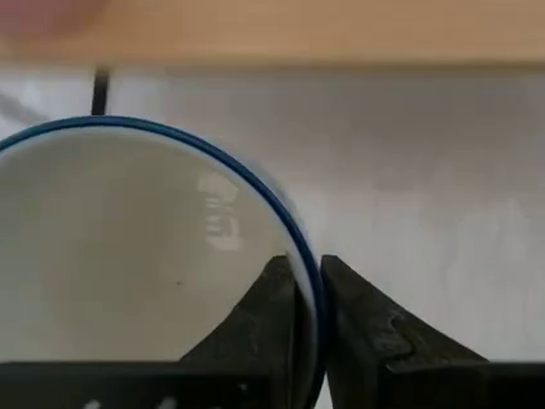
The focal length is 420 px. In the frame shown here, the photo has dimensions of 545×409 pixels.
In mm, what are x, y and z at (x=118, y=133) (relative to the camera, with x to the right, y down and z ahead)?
(-37, -17, 101)

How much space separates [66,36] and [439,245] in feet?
0.844

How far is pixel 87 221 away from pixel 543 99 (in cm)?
31.7

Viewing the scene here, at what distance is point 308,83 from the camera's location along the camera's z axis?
326mm

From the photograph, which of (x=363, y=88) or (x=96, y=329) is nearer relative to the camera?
(x=96, y=329)

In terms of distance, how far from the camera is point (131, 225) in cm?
12.7

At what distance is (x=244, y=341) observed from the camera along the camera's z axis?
0.208ft

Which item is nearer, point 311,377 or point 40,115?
point 311,377

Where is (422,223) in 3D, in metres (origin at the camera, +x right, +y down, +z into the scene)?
(0.107, 0.013, 0.299)

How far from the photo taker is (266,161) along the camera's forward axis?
0.321 meters

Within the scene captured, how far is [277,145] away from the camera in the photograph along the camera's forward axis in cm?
32.2

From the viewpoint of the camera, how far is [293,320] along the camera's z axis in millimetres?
74

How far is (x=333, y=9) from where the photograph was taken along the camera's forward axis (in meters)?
0.170

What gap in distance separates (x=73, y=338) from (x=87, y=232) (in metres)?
0.033

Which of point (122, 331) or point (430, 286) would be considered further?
point (430, 286)

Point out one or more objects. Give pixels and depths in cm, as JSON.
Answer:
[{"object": "flowered mug", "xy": [100, 250], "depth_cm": 12.9}]

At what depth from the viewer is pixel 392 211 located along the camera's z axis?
30.3 centimetres

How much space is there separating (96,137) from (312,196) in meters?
0.222
